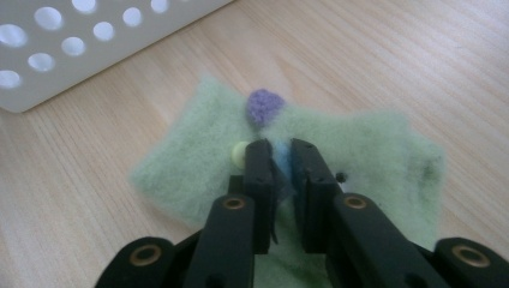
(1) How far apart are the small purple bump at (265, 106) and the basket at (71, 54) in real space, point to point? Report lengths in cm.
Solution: 9.4
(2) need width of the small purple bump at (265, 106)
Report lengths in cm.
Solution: 1.4
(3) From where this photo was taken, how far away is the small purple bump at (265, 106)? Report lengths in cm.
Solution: 10.5
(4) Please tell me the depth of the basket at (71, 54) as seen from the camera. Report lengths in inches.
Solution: 4.7
